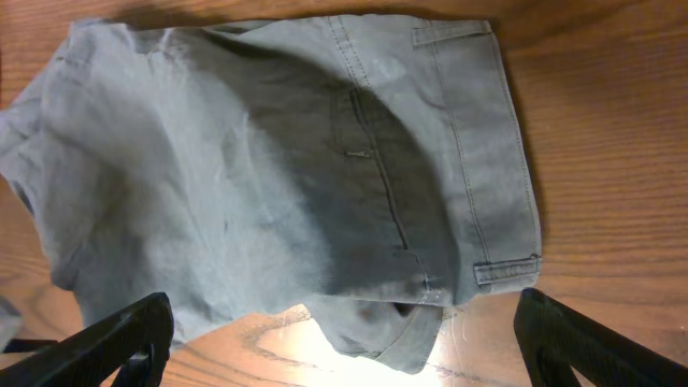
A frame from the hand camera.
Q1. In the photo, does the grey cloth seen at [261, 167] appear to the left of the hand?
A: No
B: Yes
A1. B

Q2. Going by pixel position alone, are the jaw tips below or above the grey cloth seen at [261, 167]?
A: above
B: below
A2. B

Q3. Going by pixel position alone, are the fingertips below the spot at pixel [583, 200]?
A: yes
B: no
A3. A

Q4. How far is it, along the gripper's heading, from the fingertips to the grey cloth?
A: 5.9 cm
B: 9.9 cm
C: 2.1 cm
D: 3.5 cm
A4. B

